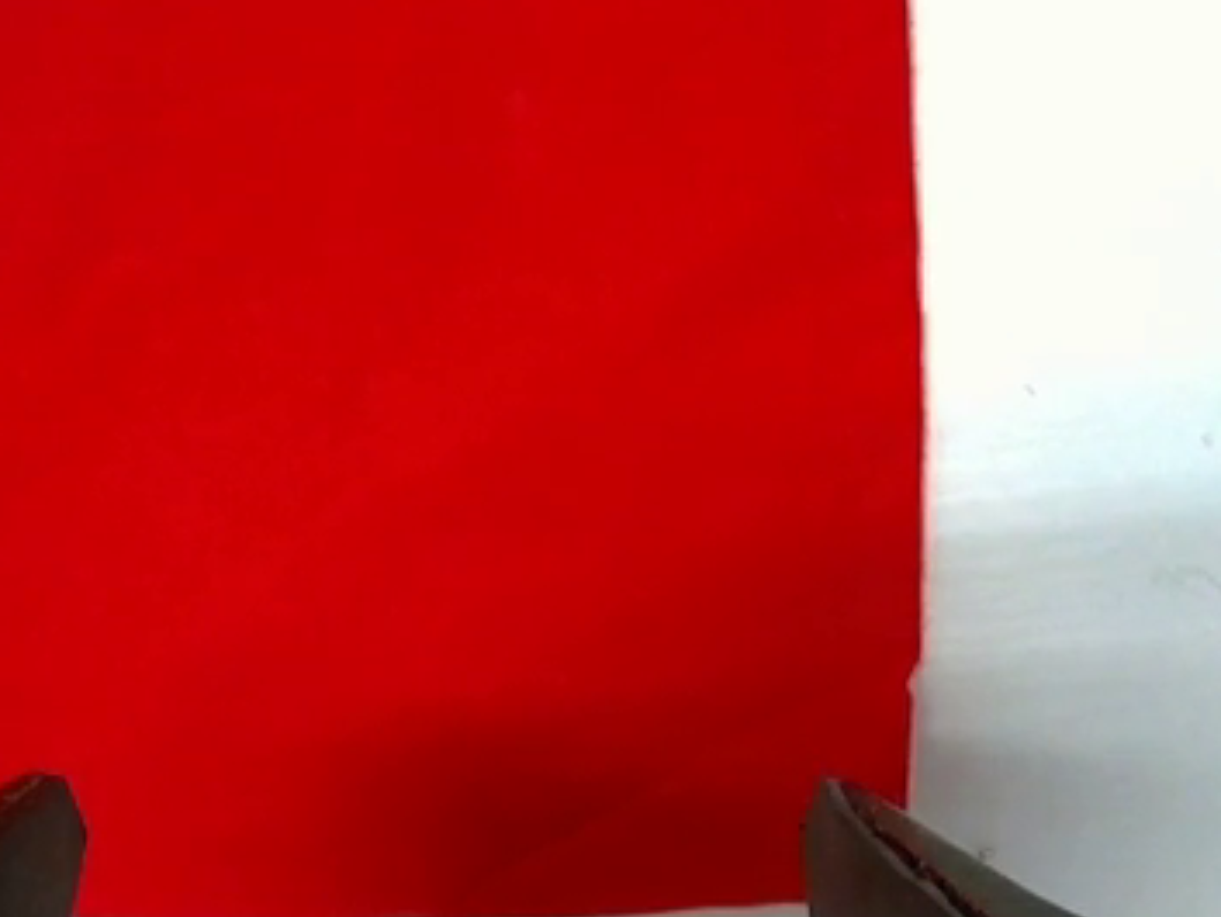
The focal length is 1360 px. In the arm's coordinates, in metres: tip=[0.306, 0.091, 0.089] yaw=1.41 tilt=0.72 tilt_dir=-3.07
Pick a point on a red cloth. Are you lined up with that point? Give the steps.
Red cloth: at (230, 316)
Where the gripper would land, going straight down: (553, 677)
Error right in the picture ≈ -0.055 m
Error up in the picture ≈ 0.058 m
Picture right, in the arm's axes = (cos(yaw), sin(yaw)) = (cos(1.41), sin(1.41)) = (0.160, 0.987)
Picture up, in the arm's axes = (-sin(yaw), cos(yaw)) = (-0.987, 0.160)
Move = error right · picture right + error up · picture up = -0.055 · (0.160, 0.987) + 0.058 · (-0.987, 0.160) = (-0.066, -0.045) m
Goal = tip + move = (0.306, 0.091) + (-0.066, -0.045) = (0.240, 0.046) m
Distance to move = √((-0.066)² + (-0.045)²) = 0.080 m
Lined up (within 0.02 m)? 0.080 ≥ 0.02, so no
